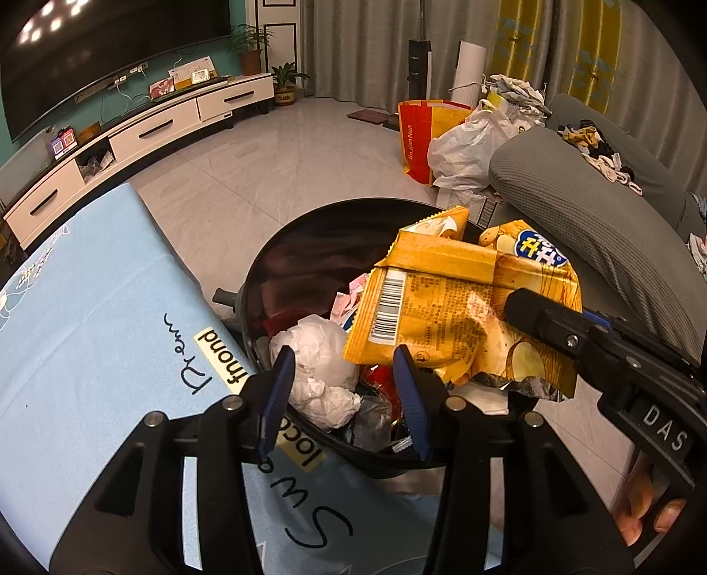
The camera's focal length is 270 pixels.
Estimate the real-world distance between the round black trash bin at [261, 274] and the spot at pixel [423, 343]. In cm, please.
11.7
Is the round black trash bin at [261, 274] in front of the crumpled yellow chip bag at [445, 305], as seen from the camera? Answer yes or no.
no
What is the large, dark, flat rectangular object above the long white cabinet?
It is a television.
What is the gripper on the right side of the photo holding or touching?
It is holding a crumpled yellow snack packet.
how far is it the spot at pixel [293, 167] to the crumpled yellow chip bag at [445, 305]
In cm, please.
115.0
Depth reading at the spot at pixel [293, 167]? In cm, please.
111.2
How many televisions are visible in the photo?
There is one television visible.
